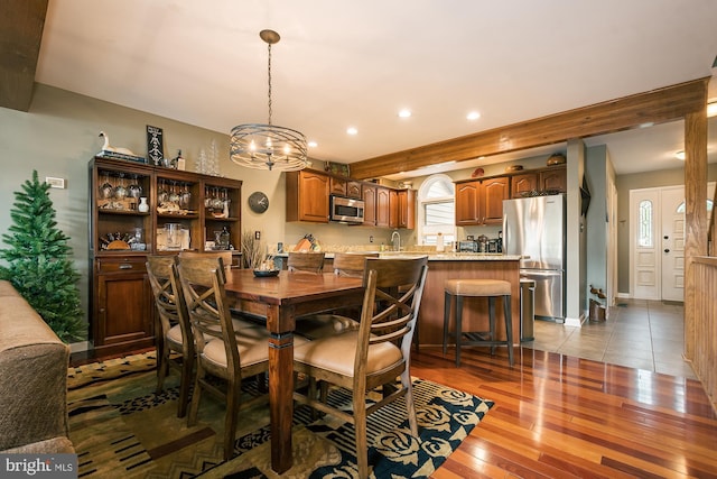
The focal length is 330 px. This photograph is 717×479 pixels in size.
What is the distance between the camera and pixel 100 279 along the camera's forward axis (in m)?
3.13

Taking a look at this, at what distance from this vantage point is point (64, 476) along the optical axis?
0.90 metres

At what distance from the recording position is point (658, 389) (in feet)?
7.80

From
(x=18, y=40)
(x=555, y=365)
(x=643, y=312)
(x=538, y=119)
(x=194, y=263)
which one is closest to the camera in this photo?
(x=194, y=263)

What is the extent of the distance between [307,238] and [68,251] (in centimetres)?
296

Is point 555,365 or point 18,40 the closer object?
point 18,40

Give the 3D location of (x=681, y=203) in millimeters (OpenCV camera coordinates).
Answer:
(5973, -662, 6102)

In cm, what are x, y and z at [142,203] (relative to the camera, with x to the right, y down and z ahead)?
(-229, -38, 351)

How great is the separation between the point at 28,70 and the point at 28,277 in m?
1.60

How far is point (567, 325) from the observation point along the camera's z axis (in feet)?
14.2

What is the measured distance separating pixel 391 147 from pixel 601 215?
129 inches

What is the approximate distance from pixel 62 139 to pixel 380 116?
3248 millimetres

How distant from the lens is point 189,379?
194cm

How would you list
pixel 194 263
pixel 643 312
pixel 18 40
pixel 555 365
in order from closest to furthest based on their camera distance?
pixel 194 263 < pixel 18 40 < pixel 555 365 < pixel 643 312

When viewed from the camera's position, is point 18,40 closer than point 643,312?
Yes

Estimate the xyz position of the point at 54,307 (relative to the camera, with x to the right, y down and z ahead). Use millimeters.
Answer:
(-2612, 587, 2836)

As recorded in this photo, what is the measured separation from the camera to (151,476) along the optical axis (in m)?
1.47

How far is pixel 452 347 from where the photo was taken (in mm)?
3387

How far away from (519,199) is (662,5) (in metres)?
3.09

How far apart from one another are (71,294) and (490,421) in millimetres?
3560

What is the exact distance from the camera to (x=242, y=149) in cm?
255

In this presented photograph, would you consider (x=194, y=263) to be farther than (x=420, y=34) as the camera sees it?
No

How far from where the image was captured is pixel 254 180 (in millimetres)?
4762
